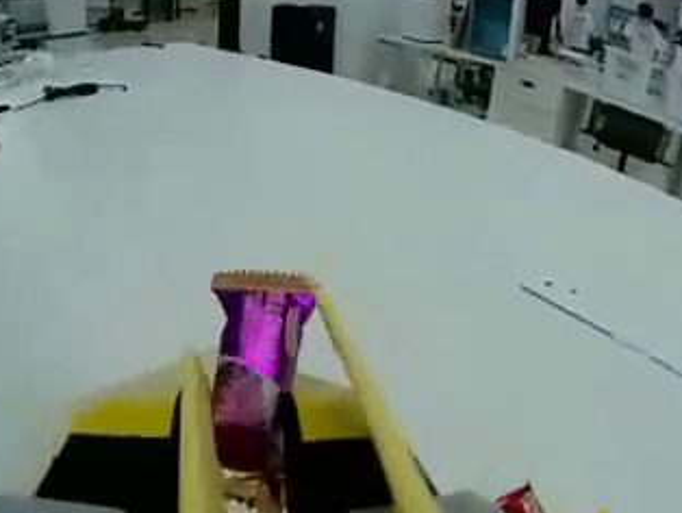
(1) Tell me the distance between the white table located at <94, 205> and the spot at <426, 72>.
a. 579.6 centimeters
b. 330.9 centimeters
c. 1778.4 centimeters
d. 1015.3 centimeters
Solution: b
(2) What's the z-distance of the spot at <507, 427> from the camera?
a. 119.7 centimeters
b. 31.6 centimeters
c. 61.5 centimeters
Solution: b
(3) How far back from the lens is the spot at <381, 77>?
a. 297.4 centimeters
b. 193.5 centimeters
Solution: a
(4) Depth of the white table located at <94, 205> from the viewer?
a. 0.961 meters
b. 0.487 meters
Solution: b
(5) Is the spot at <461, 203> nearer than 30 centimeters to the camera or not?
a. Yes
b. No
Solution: b
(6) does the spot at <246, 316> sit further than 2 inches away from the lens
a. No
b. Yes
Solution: b
